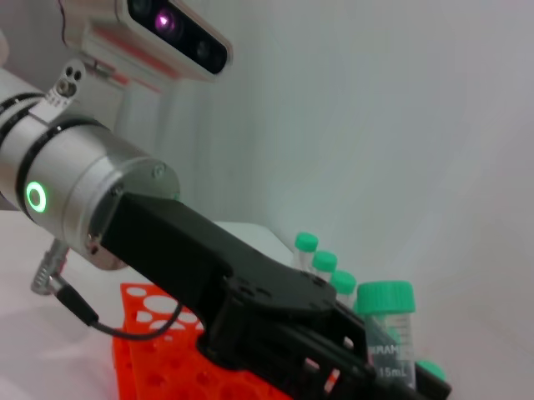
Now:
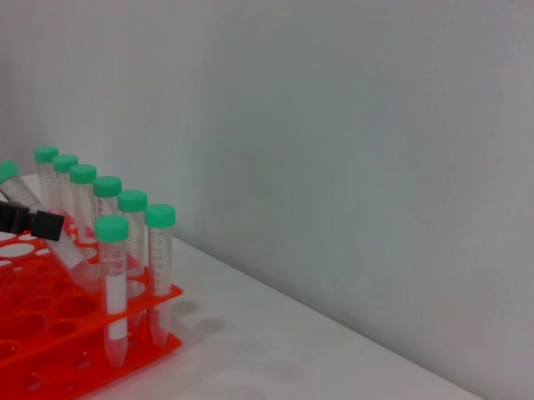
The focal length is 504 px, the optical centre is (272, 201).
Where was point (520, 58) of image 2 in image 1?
out of view
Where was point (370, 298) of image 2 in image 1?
out of view
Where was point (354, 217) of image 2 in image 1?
out of view
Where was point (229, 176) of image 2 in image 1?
[466, 313]
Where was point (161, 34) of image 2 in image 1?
[434, 149]
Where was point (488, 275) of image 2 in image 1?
out of view
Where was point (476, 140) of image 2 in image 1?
out of view
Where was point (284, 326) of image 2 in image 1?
out of view
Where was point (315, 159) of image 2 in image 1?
out of view
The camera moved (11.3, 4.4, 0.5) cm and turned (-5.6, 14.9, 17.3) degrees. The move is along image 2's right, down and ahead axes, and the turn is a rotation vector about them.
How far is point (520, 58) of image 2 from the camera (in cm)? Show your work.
Same point in image 1: out of view, so can't triangulate
Depth ~ 31.8 cm
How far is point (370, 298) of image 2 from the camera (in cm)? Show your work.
Same point in image 1: out of view, so can't triangulate
Depth ~ 44.3 cm
